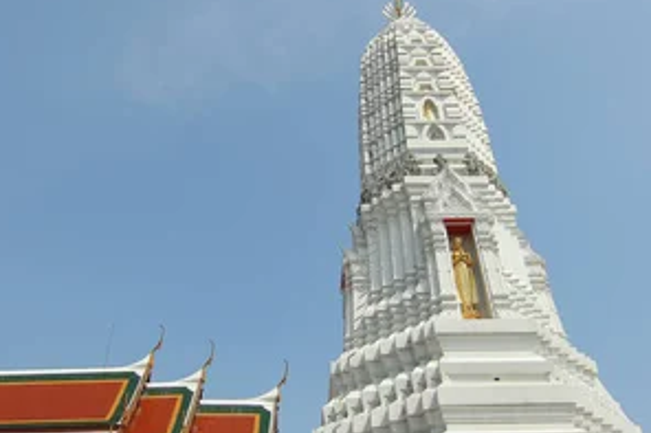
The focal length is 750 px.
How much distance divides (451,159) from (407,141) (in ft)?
3.37

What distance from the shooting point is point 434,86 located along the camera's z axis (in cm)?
1764

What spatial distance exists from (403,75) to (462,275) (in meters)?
6.07

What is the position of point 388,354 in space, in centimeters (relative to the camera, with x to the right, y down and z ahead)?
(109, 241, 1298)

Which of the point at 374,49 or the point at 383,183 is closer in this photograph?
the point at 383,183

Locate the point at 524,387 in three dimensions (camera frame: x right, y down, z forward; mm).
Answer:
(2966, 2561, 11129)

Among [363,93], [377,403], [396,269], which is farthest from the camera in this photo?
[363,93]

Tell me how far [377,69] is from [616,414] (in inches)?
394

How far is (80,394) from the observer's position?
75.7ft

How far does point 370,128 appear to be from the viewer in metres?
18.2

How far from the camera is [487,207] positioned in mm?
14878

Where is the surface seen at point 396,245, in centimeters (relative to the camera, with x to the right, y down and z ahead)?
(145, 59, 1518)

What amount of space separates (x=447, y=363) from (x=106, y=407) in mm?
14103

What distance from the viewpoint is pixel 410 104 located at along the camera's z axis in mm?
17258

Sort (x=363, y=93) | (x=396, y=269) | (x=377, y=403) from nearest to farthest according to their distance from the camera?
(x=377, y=403) → (x=396, y=269) → (x=363, y=93)

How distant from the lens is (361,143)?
18.6m

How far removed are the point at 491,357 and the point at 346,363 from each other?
2906 millimetres

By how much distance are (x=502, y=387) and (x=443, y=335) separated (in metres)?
1.37

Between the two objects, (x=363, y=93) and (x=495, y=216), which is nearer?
(x=495, y=216)

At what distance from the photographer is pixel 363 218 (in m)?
16.3

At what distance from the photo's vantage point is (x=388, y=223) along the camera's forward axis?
51.1 ft

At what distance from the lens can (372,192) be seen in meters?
16.8

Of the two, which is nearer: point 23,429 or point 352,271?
point 352,271
